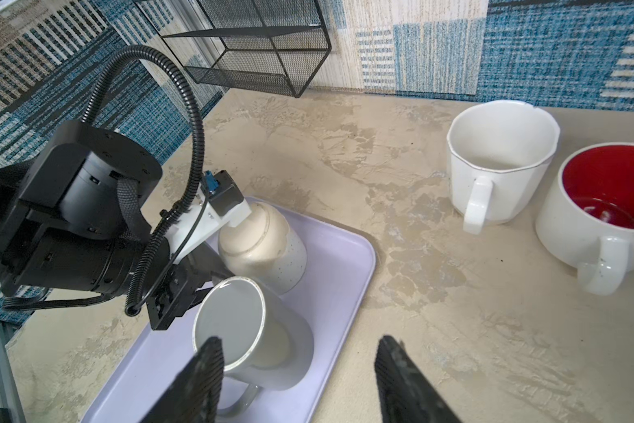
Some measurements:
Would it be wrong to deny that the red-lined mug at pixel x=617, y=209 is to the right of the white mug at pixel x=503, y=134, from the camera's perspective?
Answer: yes
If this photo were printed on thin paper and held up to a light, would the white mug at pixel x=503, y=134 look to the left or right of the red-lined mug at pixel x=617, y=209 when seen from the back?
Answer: right
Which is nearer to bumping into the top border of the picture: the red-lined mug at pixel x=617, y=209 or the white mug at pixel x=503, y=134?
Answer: the white mug
